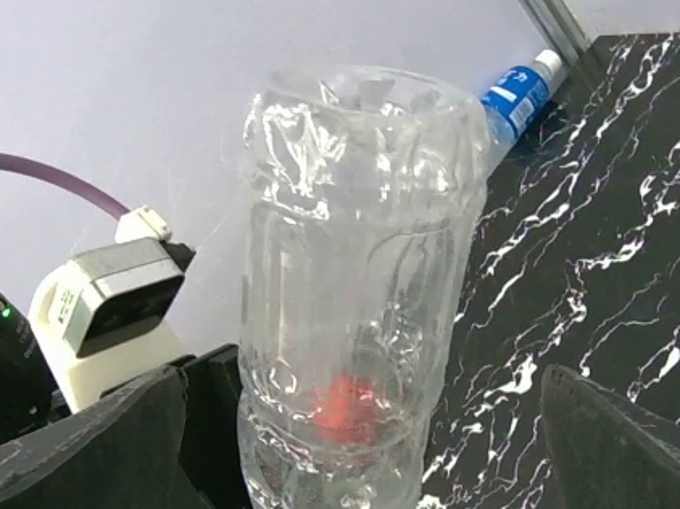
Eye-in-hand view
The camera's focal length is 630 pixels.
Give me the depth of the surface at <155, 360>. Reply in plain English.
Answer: I'd say 27.5 centimeters.
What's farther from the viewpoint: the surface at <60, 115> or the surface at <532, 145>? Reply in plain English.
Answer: The surface at <532, 145> is the farther one.
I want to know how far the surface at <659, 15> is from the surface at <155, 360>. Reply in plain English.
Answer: Close to 66.7 centimeters.
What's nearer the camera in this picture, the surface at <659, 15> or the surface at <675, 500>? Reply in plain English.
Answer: The surface at <675, 500>.
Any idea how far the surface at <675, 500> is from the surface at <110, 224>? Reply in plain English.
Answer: It's about 64.8 centimeters.
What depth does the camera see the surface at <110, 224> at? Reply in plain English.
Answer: Maybe 66.1 centimeters.
